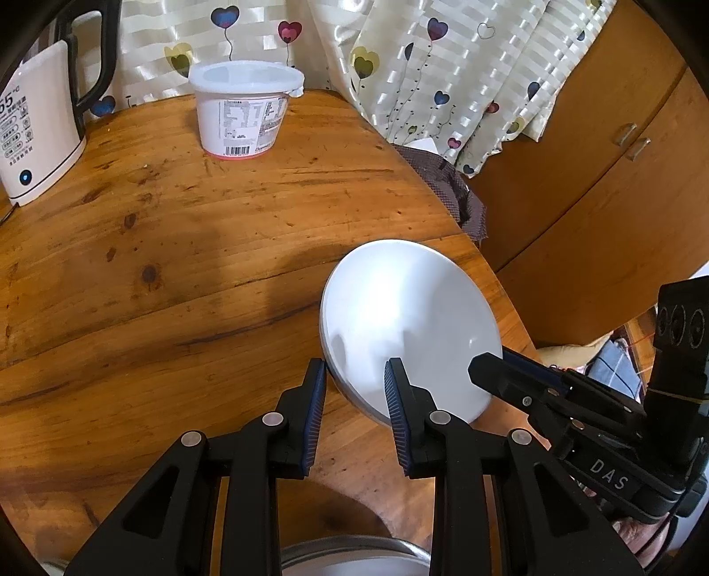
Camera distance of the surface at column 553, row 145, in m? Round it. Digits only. 0.55
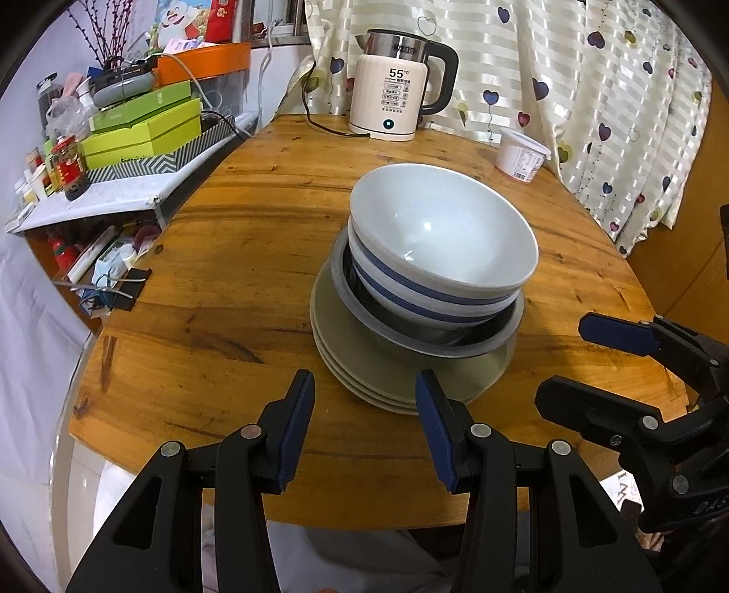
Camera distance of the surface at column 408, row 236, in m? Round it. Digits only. 0.18
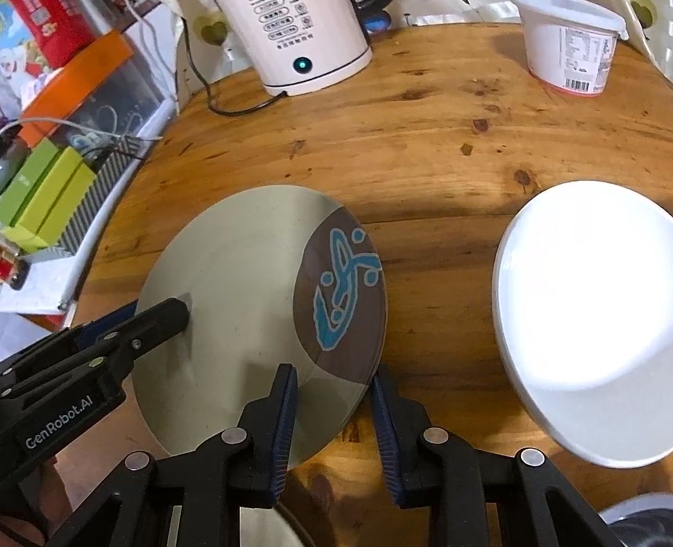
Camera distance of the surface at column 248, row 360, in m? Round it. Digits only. 0.14
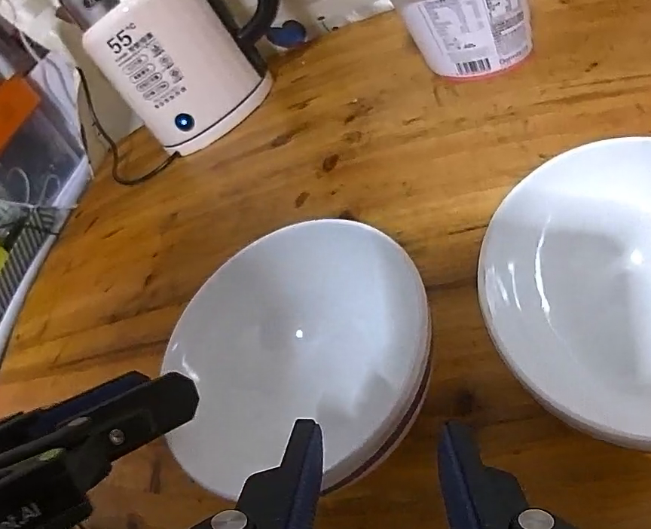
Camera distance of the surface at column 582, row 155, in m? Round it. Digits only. 0.14
